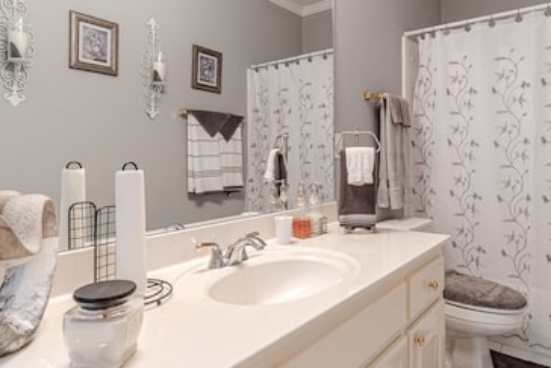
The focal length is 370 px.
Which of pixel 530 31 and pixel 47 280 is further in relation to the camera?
pixel 530 31

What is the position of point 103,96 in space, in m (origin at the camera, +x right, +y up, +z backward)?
(-0.41, 0.22, -0.92)

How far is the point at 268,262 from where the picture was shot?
110 centimetres

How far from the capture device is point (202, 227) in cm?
114

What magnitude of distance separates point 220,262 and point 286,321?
0.39 m

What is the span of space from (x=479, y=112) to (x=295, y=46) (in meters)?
1.16

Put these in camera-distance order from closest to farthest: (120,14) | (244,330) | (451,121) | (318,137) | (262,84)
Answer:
(244,330)
(120,14)
(262,84)
(318,137)
(451,121)

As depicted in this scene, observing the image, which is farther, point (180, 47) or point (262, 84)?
point (262, 84)

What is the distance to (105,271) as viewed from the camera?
888mm

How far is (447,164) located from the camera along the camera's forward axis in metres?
2.08

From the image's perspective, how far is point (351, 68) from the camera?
171 cm

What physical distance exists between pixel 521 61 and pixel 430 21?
831mm

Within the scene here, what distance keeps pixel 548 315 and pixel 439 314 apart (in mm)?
1011

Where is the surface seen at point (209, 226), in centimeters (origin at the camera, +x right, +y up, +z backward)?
(-20, -13, -116)

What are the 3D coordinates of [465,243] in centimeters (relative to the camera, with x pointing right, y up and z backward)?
(107, -32, -205)

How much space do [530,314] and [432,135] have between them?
1063mm

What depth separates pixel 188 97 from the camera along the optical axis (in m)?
1.10

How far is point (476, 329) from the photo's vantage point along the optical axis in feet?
5.35

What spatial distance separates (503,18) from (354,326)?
1890 millimetres

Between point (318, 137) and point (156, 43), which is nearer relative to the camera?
point (156, 43)

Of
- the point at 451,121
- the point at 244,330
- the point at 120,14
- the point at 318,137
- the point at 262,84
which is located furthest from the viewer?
the point at 451,121

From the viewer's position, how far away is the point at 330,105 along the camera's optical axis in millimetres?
1587

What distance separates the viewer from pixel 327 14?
1.56 metres
